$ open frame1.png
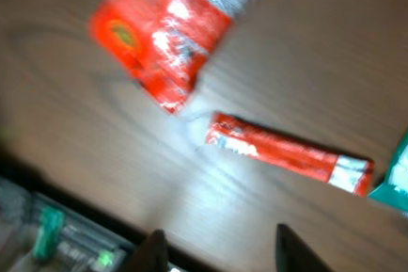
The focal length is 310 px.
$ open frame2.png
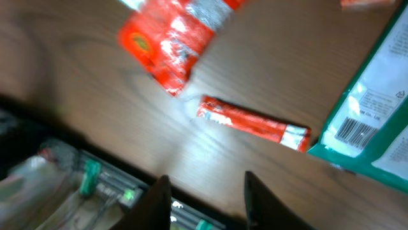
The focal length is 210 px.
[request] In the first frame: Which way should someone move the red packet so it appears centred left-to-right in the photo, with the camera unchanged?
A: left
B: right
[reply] A
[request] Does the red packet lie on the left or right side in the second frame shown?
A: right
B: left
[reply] A
